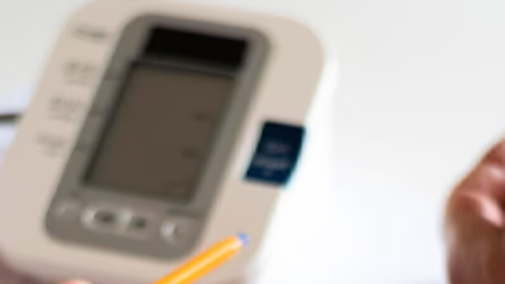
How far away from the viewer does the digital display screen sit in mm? 889
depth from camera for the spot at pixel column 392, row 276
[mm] 886
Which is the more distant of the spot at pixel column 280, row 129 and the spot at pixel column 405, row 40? spot at pixel column 405, row 40
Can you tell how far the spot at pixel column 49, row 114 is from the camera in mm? 900
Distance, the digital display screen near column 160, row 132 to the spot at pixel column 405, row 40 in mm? 204
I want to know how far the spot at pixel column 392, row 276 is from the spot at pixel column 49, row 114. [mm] 176
